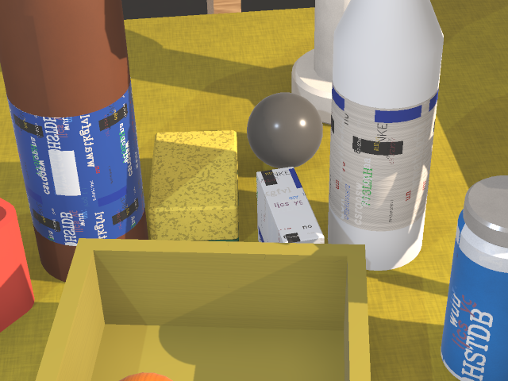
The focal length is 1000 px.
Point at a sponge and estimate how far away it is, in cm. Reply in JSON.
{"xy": [194, 186], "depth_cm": 80.3}
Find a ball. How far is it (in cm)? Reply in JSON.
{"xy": [284, 130], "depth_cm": 84.4}
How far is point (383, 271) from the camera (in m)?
0.780
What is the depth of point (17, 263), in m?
0.723
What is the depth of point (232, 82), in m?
1.006
